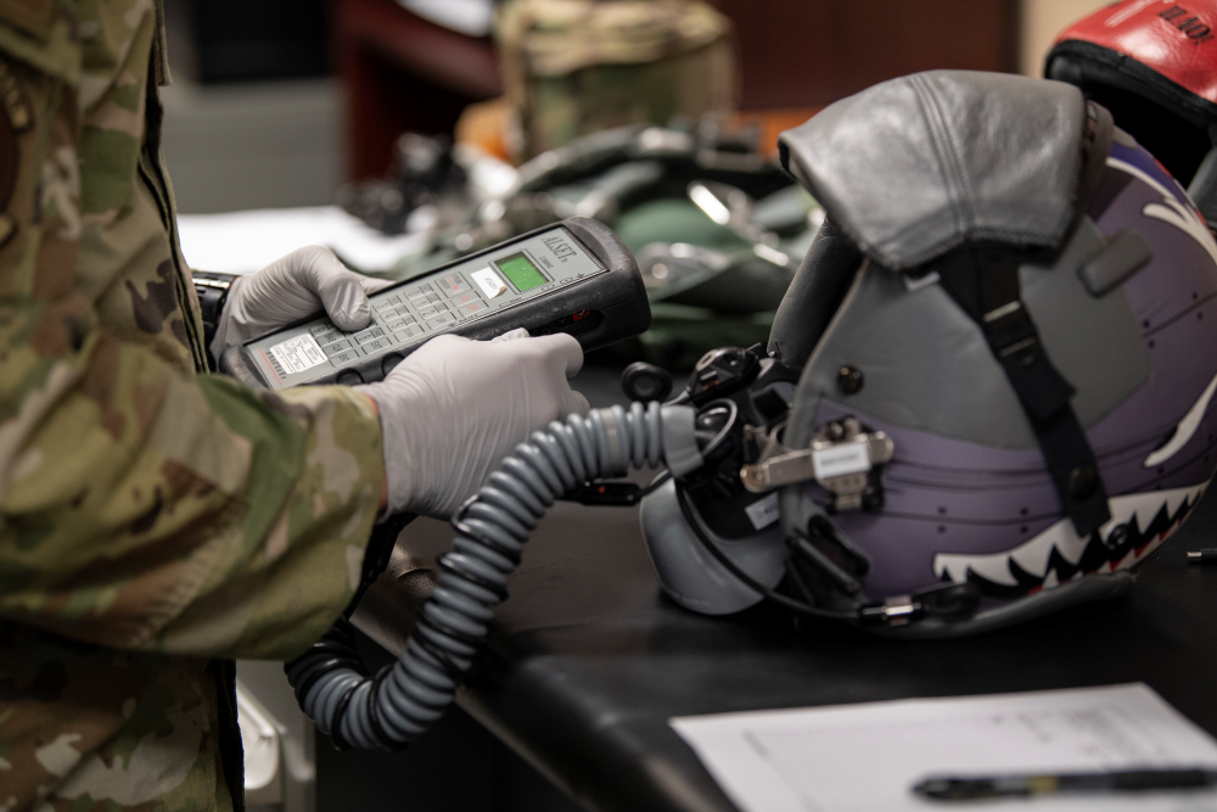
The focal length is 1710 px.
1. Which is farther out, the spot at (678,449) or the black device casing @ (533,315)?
the black device casing @ (533,315)
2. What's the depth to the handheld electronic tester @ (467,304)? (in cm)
about 87.0 cm
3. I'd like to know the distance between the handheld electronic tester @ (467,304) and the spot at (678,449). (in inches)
about 6.9 in
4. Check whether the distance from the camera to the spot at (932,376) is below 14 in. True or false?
false
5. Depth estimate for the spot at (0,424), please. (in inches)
about 25.5 in
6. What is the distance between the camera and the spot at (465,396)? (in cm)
about 77.5 cm
